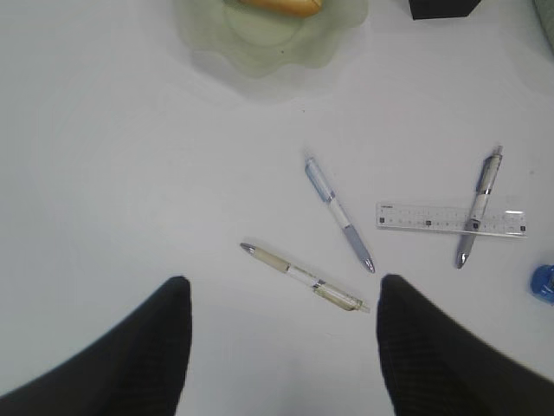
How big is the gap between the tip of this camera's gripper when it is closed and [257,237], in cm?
33.5

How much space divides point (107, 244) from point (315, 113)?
0.263 metres

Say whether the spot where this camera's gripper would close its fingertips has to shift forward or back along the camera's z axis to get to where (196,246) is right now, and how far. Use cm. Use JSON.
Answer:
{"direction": "forward", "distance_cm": 32.7}

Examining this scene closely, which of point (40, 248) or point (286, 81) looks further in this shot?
point (286, 81)

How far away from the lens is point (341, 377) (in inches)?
17.28

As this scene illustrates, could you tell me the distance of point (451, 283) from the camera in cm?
46.6

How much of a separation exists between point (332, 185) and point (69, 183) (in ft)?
0.914

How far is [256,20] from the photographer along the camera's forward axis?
0.486 metres

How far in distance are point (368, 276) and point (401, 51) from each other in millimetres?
264

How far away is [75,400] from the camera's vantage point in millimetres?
64

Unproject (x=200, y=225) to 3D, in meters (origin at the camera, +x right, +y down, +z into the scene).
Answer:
(-0.081, 0.034, 0.451)

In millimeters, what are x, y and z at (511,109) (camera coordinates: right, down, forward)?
(275, -98, 505)

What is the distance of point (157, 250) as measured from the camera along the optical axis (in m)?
0.443

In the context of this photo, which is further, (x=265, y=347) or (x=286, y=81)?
(x=286, y=81)

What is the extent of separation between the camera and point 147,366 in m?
0.085

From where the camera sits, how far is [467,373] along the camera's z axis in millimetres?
73

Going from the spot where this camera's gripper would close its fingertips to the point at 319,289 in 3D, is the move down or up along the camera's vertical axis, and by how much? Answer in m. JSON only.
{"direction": "down", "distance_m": 0.068}

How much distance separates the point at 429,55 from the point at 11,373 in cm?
55.8

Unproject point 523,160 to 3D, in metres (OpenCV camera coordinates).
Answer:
(0.284, -0.037, 0.496)

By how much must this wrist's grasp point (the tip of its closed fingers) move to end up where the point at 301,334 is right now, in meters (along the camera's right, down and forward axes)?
(0.023, 0.115, 0.322)

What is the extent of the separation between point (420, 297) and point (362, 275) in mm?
363

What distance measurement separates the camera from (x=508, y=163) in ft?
1.621

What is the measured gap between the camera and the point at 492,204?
0.484 metres

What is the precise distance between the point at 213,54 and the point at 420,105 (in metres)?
0.244
